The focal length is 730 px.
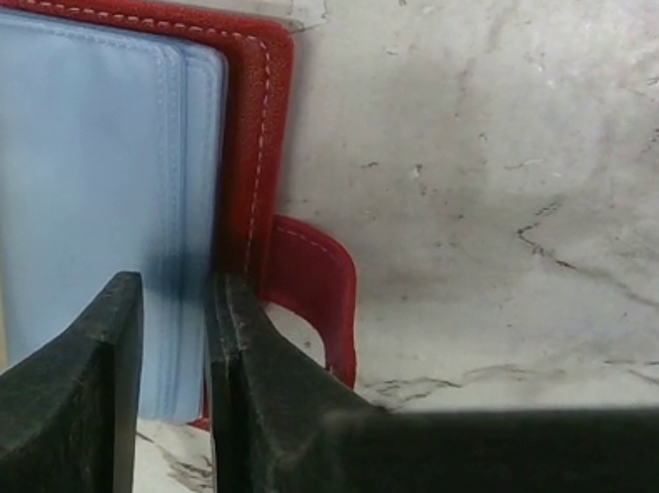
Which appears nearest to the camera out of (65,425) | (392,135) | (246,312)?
(65,425)

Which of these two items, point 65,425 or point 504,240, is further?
point 504,240

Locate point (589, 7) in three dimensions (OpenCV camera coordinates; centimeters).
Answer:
(4.2, -3.9, 12.3)

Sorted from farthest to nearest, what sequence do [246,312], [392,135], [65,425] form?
1. [392,135]
2. [246,312]
3. [65,425]

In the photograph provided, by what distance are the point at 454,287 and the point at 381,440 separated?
0.399 ft

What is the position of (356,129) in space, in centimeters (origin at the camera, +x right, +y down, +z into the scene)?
(0.5, -2.2, 13.9)

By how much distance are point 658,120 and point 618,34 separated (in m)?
0.02

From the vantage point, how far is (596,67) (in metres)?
0.13

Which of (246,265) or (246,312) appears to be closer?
(246,312)

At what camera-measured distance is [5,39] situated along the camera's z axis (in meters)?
0.13

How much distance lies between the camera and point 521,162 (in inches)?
5.44

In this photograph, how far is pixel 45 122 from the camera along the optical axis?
13.3 cm

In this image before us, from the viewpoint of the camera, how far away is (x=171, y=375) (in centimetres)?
16.3

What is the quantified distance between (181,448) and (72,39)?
11.4cm

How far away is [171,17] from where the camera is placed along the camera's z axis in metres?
0.13

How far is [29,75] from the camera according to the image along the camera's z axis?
0.13 m

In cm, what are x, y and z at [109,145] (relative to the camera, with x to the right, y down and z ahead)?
(-4.3, -2.0, 13.5)

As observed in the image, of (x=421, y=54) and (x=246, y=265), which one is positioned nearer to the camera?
(x=421, y=54)

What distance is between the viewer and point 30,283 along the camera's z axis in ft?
0.50

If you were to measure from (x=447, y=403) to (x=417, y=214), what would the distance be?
4.8cm

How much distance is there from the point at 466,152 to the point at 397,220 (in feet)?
0.06

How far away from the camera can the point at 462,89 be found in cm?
13.2

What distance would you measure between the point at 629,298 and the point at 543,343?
0.062ft
